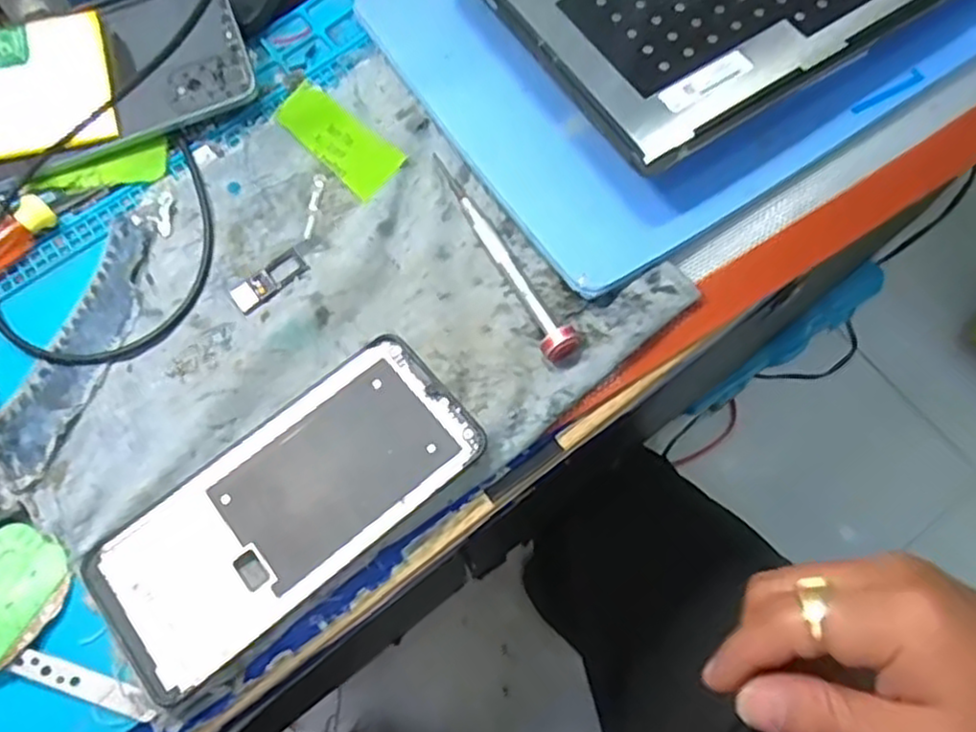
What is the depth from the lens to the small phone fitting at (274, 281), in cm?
34.8
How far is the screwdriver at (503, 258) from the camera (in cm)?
34.4
